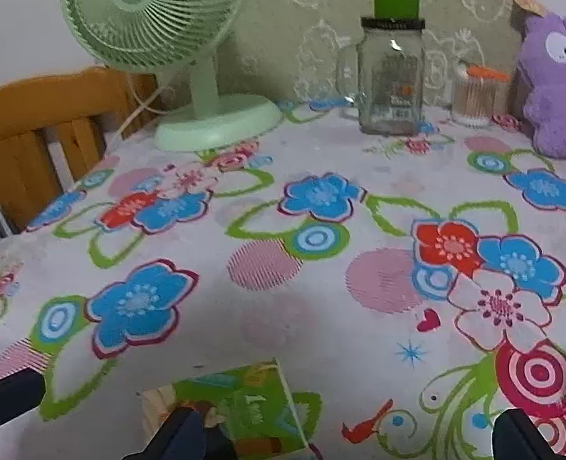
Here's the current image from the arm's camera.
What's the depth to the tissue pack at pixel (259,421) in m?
0.164

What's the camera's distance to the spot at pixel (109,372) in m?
0.228

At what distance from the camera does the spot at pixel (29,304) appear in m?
0.295

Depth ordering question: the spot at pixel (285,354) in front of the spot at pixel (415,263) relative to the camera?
Yes

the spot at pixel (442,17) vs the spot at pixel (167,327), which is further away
spot at pixel (442,17)

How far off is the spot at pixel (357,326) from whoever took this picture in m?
0.234

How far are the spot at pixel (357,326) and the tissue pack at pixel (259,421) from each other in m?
0.093

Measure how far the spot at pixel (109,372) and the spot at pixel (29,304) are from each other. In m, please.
0.128

